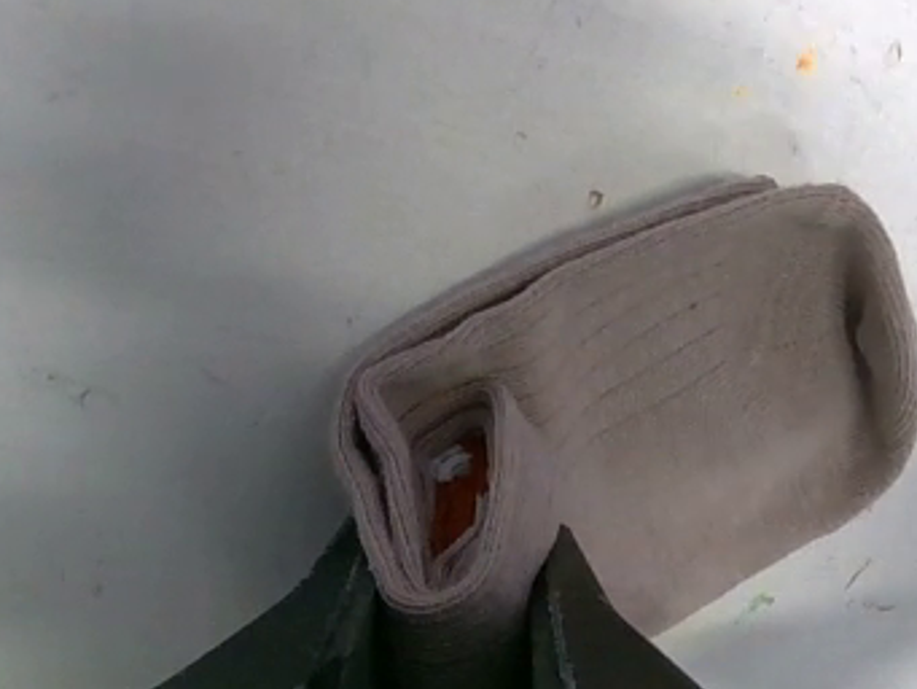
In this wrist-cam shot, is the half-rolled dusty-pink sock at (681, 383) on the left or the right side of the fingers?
Confirmed: right.
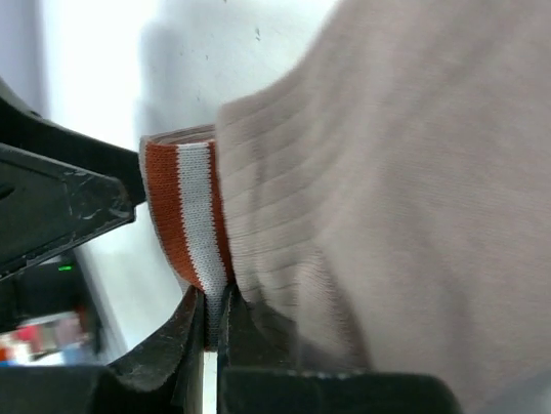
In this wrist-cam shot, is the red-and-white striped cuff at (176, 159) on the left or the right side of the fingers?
Confirmed: left.
